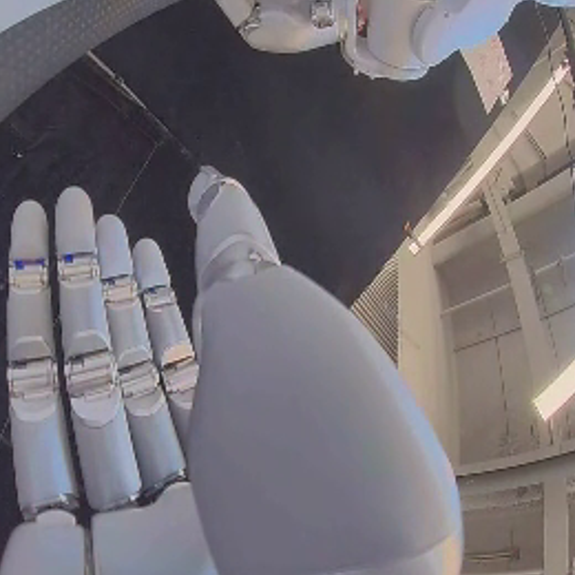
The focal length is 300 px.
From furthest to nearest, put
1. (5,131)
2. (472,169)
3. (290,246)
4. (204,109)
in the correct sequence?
(472,169)
(290,246)
(204,109)
(5,131)

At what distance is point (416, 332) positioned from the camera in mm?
2168

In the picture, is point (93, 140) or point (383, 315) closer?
point (93, 140)

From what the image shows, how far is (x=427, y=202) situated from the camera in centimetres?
120.7

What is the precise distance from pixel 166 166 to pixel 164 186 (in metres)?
0.058

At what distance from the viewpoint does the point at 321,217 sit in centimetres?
116.6

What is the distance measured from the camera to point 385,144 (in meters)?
1.073

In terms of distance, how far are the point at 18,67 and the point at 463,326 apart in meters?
3.223

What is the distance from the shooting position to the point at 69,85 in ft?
2.070

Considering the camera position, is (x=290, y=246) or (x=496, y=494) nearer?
(x=290, y=246)

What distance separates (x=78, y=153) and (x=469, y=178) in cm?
275.5

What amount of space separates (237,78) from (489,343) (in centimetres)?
282.4

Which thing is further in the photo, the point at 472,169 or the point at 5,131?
the point at 472,169

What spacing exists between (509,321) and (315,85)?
263.3 centimetres

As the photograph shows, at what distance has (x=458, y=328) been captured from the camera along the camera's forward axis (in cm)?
268.8

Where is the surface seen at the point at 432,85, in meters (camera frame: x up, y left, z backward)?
(0.612, -0.565, -0.980)

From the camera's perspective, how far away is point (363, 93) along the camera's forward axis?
0.973m

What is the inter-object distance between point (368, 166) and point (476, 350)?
2.260 metres

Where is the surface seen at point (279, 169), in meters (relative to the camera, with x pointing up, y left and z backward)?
(0.343, 0.023, -1.049)

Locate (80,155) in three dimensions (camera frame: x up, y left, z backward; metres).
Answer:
(0.299, 0.558, -0.659)

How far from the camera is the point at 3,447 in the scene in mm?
427

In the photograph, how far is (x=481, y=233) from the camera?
2725 mm

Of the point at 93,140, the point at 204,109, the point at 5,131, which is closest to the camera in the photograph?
the point at 5,131
